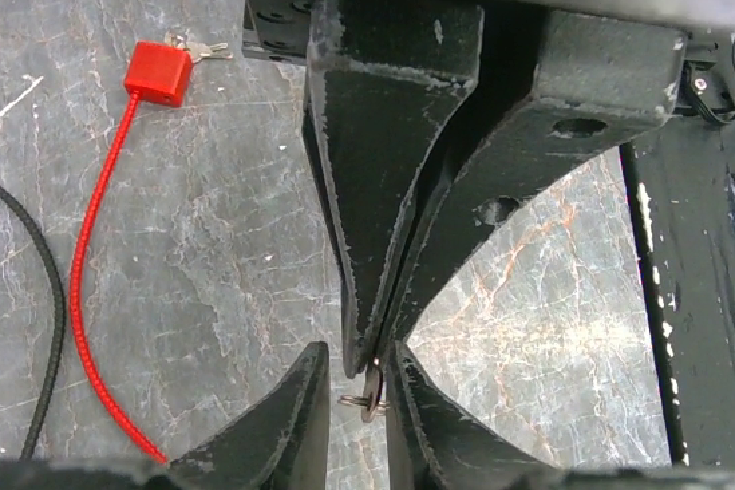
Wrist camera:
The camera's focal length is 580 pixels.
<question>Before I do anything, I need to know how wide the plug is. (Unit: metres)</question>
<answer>0.036 m</answer>
